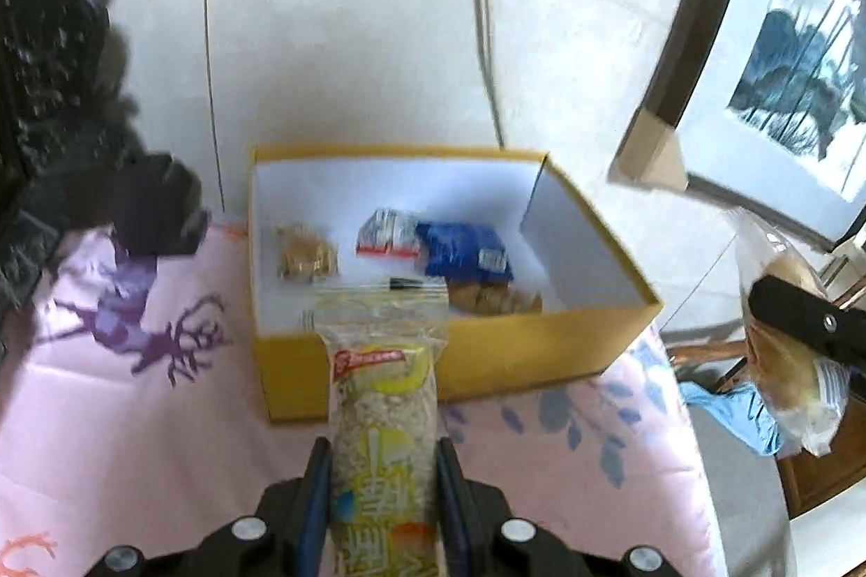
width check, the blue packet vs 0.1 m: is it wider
No
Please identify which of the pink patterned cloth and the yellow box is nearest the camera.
The pink patterned cloth
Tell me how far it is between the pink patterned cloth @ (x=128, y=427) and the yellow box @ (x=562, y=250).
About 0.464 m
